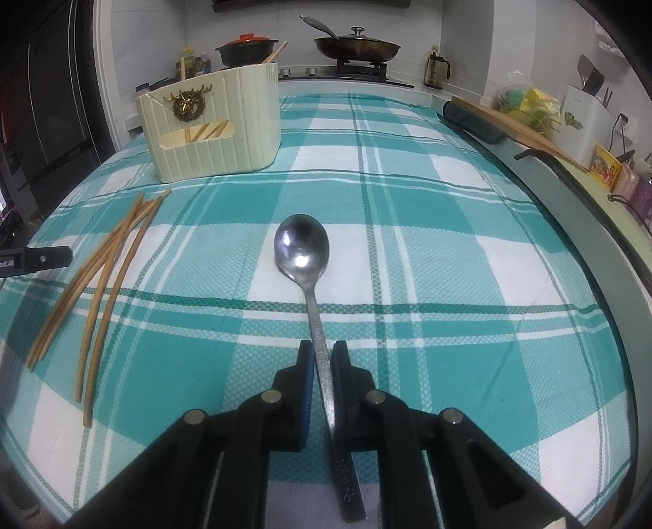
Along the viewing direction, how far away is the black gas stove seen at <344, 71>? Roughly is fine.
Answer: 66 cm
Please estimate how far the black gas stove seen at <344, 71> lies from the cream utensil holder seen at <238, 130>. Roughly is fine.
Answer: 77 cm
